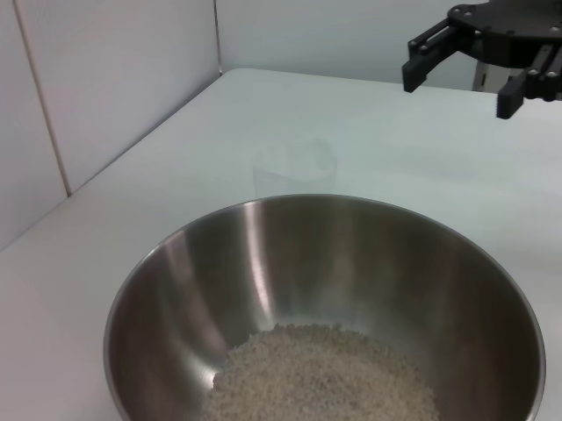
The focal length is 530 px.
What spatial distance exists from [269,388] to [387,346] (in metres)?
0.087

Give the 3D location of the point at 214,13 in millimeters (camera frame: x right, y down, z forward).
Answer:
(-89, -294, 793)

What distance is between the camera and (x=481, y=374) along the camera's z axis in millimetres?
313

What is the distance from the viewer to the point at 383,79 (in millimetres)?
818

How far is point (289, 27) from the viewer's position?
0.801 meters

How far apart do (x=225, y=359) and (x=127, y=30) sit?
395 mm

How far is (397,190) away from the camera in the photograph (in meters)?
0.535

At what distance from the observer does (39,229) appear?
499mm

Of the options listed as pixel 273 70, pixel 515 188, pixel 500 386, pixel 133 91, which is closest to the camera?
pixel 500 386

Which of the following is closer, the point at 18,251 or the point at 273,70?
the point at 18,251

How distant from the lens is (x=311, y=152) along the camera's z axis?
0.609m

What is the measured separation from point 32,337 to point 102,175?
0.740ft

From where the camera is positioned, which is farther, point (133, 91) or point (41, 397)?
point (133, 91)

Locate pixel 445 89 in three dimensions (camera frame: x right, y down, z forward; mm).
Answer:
(234, -171, 741)

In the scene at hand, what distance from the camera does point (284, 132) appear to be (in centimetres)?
65.1

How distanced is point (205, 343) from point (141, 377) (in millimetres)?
66

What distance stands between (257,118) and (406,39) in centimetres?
26.5

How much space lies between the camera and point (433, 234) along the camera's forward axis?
1.162 feet

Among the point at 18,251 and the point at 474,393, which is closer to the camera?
the point at 474,393

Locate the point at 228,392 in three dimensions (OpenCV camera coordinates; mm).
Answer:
(-29, 115, 342)

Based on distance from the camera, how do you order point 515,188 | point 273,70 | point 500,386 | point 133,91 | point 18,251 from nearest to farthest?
point 500,386
point 18,251
point 515,188
point 133,91
point 273,70

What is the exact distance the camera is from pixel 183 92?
2.406ft

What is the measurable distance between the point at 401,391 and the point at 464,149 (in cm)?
34.6
